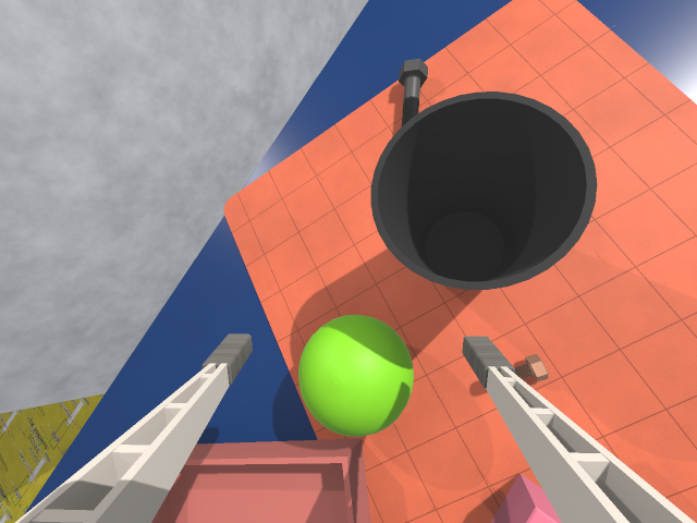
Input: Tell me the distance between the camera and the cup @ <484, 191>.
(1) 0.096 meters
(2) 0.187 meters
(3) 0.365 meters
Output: (2) 0.187 meters
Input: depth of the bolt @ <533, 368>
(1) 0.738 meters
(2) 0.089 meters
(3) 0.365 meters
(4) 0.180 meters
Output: (4) 0.180 meters
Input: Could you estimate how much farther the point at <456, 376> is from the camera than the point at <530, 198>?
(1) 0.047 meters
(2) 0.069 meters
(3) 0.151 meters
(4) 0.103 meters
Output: (1) 0.047 meters
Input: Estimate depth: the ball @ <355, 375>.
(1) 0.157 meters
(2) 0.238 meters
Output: (1) 0.157 meters
